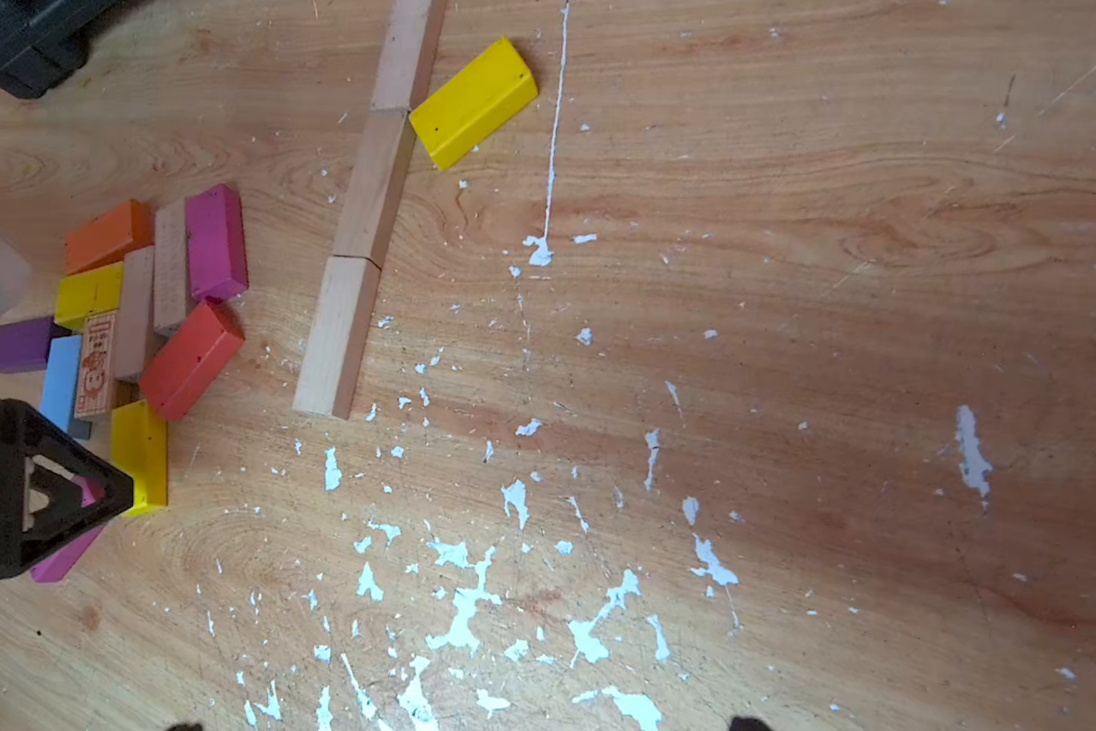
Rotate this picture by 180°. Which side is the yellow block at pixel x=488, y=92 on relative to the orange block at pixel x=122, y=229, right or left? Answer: Left
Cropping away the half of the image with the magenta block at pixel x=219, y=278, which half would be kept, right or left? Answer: Right
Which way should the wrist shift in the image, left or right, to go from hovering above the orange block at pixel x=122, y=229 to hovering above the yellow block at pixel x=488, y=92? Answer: Right
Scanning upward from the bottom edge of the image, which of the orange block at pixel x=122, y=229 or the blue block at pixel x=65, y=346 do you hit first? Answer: The blue block
